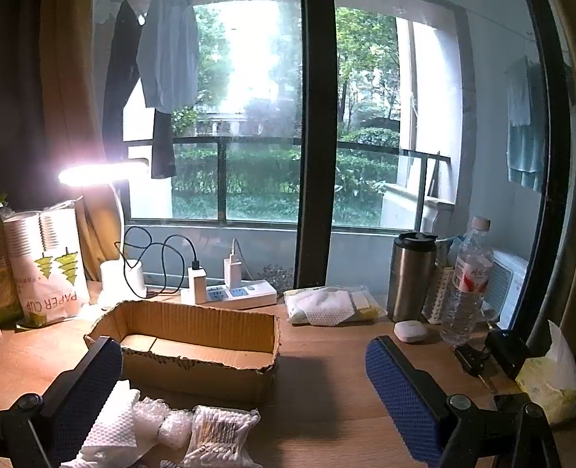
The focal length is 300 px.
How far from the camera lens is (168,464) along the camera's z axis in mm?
223

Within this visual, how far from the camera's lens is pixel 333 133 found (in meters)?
0.637

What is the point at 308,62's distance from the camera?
1.966ft

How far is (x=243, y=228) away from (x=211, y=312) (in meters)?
0.331

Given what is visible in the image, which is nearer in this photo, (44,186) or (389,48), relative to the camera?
(44,186)

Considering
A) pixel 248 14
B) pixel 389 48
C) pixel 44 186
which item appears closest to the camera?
pixel 44 186

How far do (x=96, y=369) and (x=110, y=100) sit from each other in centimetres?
73.6

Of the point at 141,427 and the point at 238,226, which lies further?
the point at 238,226

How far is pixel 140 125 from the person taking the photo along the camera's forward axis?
65.1cm

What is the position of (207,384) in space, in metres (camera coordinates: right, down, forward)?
(-0.093, 0.184, 0.327)

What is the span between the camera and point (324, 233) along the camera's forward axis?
69.4 cm

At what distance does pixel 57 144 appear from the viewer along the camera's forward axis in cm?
46.3

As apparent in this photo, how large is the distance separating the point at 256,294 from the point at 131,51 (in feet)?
2.182

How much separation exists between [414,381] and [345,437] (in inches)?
11.31

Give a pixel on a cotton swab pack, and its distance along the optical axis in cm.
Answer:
[220,440], 24.9 cm

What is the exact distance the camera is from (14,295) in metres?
0.389

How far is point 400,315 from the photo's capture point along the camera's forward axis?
1.780ft

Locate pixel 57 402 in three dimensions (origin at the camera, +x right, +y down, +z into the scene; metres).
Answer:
(-0.060, 0.045, 0.053)
